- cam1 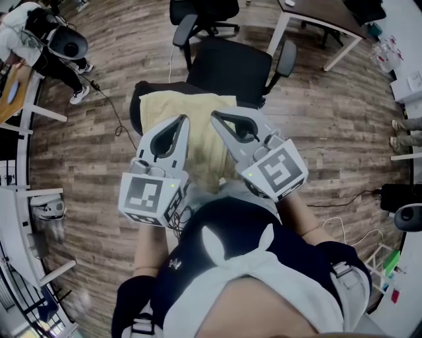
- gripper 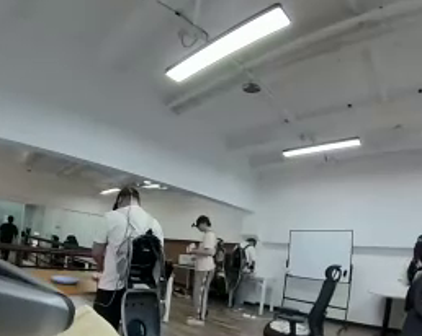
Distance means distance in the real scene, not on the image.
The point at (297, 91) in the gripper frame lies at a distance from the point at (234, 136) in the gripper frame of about 179 centimeters.
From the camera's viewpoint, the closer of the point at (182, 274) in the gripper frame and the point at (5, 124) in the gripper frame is the point at (5, 124) in the gripper frame.
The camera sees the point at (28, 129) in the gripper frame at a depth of 256 centimeters.
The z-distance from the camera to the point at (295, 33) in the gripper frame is 316 centimeters.
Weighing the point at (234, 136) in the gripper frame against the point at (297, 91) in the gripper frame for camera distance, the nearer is the point at (297, 91) in the gripper frame.
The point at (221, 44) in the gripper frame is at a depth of 229 centimeters.
